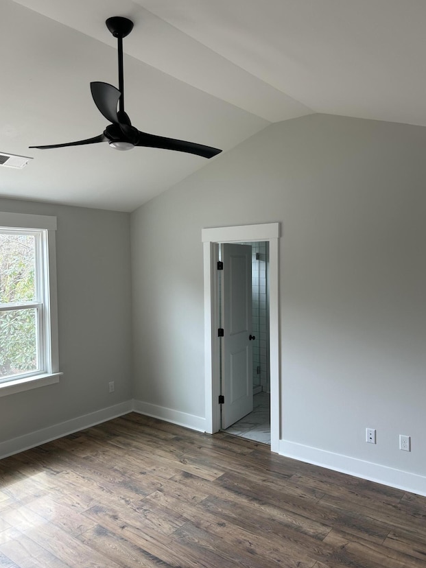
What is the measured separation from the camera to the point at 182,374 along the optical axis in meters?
4.74

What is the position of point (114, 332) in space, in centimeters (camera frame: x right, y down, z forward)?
(-113, 55, 501)

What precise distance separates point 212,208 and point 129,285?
148 cm

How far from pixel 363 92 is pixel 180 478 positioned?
3.13 meters

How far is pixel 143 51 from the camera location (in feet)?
8.16

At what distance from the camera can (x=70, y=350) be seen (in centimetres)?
456

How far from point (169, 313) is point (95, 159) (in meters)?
1.85

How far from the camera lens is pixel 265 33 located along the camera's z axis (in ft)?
6.55

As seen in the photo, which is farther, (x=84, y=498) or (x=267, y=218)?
(x=267, y=218)

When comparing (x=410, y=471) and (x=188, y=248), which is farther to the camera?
(x=188, y=248)

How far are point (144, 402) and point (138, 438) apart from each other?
0.74 metres

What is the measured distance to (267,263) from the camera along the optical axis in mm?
5881

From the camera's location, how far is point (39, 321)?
170 inches

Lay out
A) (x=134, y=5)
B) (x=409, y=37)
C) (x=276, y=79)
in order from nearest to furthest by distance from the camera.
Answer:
(x=409, y=37) → (x=134, y=5) → (x=276, y=79)

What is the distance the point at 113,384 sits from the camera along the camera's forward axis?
198 inches

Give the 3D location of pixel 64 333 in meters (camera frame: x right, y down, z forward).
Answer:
(-1.53, 0.50, 4.49)

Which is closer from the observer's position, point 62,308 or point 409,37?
point 409,37

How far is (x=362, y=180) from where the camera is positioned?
3.44m

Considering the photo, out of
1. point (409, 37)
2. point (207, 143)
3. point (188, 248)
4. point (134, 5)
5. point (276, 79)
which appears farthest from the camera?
point (188, 248)

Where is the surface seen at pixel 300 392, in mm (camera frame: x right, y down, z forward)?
(767, 951, 3858)

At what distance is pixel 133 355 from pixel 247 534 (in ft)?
9.11

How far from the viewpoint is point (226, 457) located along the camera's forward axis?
3964 millimetres

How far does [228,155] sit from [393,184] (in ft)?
5.27
